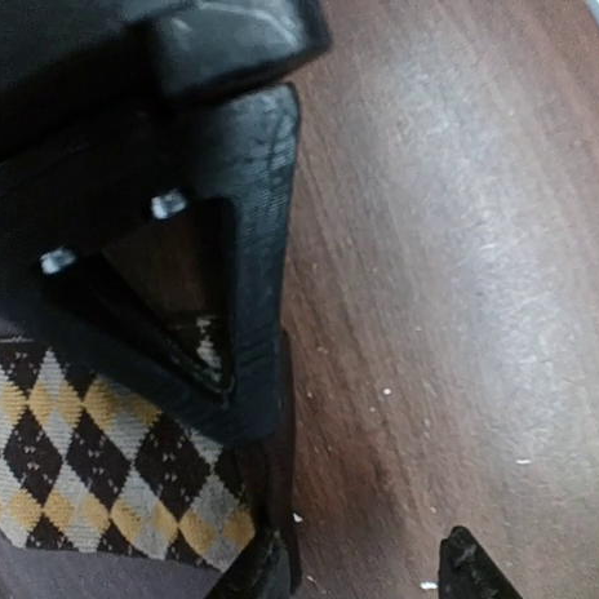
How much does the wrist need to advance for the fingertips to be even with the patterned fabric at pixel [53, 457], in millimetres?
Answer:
21
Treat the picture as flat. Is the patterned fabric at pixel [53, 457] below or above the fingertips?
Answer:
above
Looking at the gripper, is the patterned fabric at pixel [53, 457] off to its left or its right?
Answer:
left
